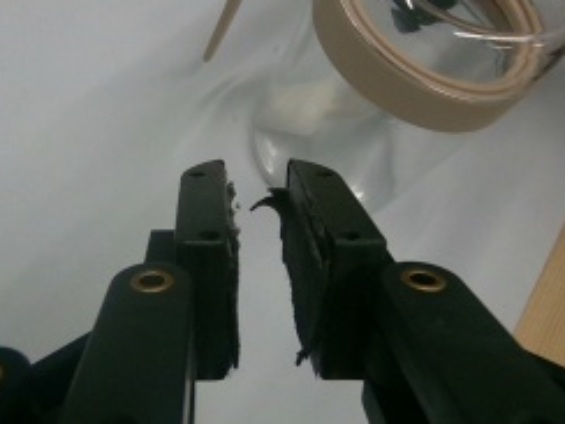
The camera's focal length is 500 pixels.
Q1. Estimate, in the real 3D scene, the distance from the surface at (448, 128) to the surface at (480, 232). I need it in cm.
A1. About 11.5 cm

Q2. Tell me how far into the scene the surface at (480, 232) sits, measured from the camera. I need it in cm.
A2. About 26.9 cm

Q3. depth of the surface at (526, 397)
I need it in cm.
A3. About 5.7 cm

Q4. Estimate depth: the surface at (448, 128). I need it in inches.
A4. About 6.7 in

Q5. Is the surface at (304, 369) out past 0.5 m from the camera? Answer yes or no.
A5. No

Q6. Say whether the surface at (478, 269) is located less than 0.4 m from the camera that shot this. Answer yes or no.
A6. Yes

